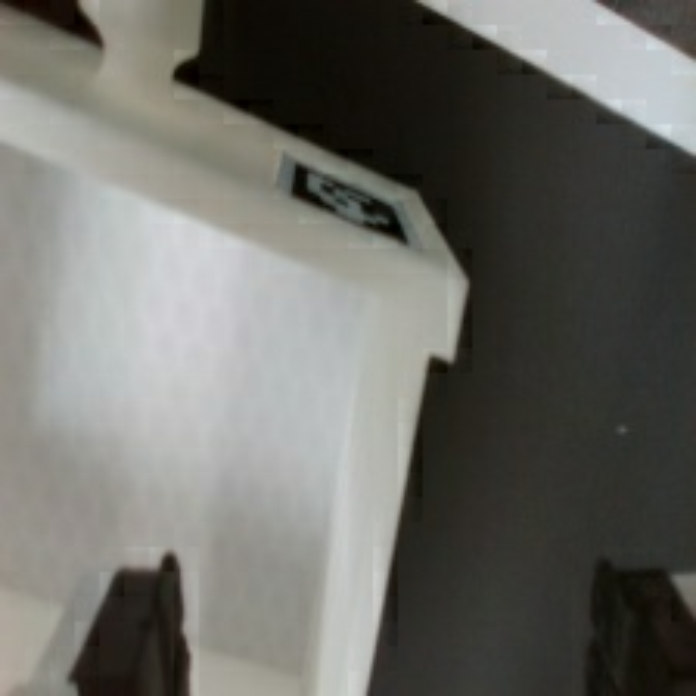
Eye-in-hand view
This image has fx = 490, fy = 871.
Is the spot at pixel [570, 629] at a shallower depth than the spot at pixel [389, 178]?
nope
From this vantage point, how far off is the spot at pixel [563, 421] in centimeters? Digits only.
13.1
what depth is the spot at pixel [532, 511] at
Report lengths in centimeters. Digits only.
13.6
Guess how far the spot at pixel [23, 405] is from the lens. Report lengths in centimeters. Digits only.
11.9
How far is the spot at pixel [529, 408] from where the picture was taken in centimeters? Digits only.
13.0
distance camera the spot at pixel [442, 480]
Report lengths in centimeters. Digits only.
13.2
